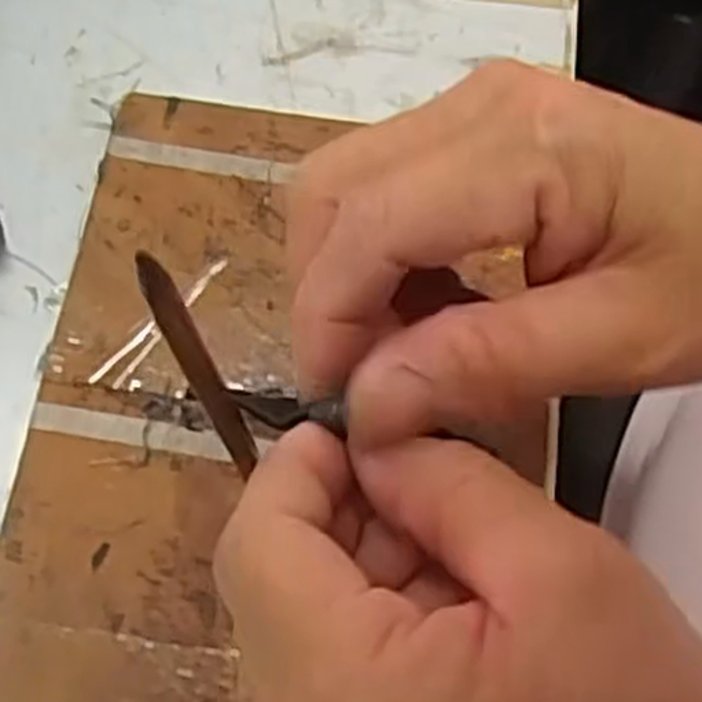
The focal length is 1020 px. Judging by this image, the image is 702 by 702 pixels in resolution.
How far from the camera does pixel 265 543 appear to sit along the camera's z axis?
0.563ft

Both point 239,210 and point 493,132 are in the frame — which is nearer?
point 493,132

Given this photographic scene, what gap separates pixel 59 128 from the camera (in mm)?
406

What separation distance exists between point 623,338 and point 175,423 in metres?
0.21

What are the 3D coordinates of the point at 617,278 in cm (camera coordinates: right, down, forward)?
(4.7, -1.4, 18.8)

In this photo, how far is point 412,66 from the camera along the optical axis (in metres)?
0.42

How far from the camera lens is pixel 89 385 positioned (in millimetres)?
365

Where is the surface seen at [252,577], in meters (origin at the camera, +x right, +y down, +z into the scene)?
(-0.016, 0.035, 0.168)

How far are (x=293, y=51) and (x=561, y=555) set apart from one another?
302 mm

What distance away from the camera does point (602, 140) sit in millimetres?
177

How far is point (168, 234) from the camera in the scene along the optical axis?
382mm

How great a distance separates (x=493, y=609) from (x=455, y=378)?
0.04 m

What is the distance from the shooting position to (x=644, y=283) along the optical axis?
0.615ft

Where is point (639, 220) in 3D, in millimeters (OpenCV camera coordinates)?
(50, -24, 182)

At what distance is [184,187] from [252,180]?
26 millimetres

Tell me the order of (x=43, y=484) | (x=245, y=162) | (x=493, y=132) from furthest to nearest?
(x=245, y=162)
(x=43, y=484)
(x=493, y=132)

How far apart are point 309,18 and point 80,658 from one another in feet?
0.86

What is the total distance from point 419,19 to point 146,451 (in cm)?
21.7

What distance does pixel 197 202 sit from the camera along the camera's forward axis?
38.6cm

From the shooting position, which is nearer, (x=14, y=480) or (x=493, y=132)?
(x=493, y=132)

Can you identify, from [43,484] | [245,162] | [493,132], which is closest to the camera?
[493,132]

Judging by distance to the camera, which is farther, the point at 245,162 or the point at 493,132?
the point at 245,162

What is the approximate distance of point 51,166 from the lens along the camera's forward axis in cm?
40.2
